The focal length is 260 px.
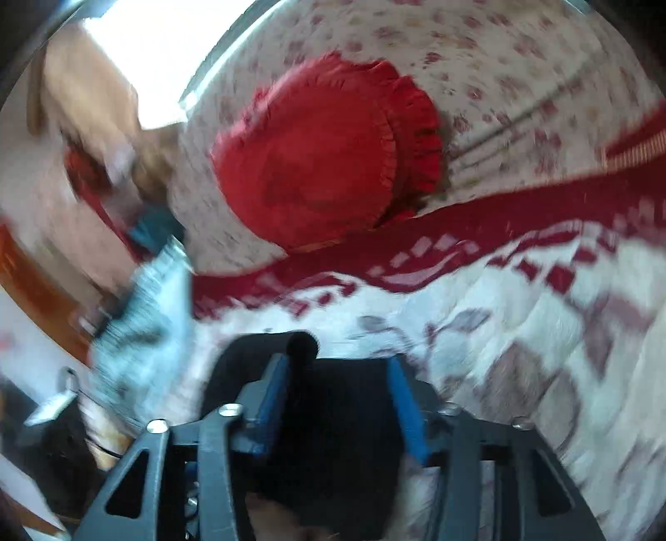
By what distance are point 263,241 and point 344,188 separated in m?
0.34

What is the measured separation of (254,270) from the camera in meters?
0.53

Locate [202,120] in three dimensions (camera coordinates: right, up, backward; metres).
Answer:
(-0.371, 0.491, -0.531)

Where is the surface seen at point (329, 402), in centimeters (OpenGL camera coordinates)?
(-0.3, -6.9, -15.5)

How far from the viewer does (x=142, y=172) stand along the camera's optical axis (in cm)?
97.2

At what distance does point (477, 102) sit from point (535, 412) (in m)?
0.39

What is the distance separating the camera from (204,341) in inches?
18.51

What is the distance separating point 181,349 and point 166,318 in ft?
0.34

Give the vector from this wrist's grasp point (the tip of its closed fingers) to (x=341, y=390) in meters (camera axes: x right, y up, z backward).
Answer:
(0.003, -0.025, -0.027)

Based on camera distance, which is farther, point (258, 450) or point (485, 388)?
point (485, 388)

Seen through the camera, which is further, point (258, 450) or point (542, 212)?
point (542, 212)

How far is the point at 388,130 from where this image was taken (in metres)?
0.28

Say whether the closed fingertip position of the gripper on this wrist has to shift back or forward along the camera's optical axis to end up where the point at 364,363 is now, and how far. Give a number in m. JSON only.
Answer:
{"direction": "forward", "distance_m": 0.034}

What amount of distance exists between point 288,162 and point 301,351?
29.3cm

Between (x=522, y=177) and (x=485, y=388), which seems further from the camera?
(x=522, y=177)

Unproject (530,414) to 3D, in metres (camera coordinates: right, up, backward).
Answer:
(0.115, -0.070, -0.106)

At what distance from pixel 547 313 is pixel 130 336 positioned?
0.73 m

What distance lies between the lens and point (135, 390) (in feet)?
1.44

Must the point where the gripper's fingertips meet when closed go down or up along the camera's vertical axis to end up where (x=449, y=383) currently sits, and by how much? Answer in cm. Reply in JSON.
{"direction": "down", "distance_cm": 2.2}

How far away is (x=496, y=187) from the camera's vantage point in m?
0.31

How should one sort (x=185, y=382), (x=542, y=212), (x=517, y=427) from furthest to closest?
(x=185, y=382) → (x=542, y=212) → (x=517, y=427)

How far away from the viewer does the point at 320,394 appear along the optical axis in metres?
0.16

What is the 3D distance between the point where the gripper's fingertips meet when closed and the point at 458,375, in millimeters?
86

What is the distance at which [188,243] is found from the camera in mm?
924

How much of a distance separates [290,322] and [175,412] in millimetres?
323

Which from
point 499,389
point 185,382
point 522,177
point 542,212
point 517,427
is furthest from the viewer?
point 185,382

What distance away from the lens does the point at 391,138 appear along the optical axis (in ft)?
0.92
